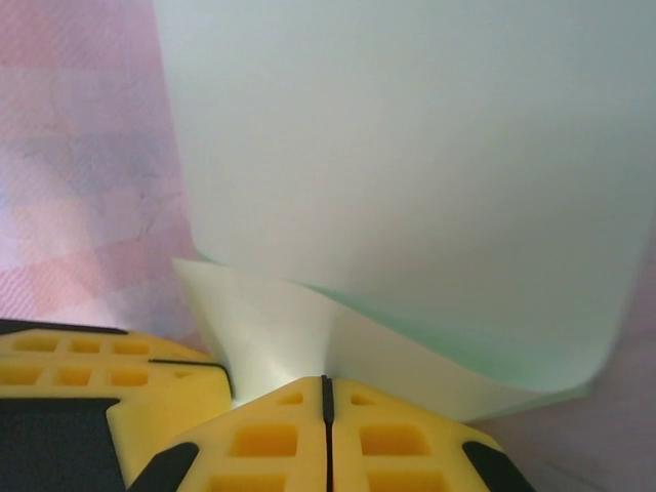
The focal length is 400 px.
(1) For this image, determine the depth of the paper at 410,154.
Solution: Around 66 millimetres.
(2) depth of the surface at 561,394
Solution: Around 61 millimetres.
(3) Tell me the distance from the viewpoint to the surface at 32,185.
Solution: Around 204 millimetres.
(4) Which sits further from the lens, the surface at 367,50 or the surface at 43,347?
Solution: The surface at 43,347.
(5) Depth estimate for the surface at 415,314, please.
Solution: Around 74 millimetres.
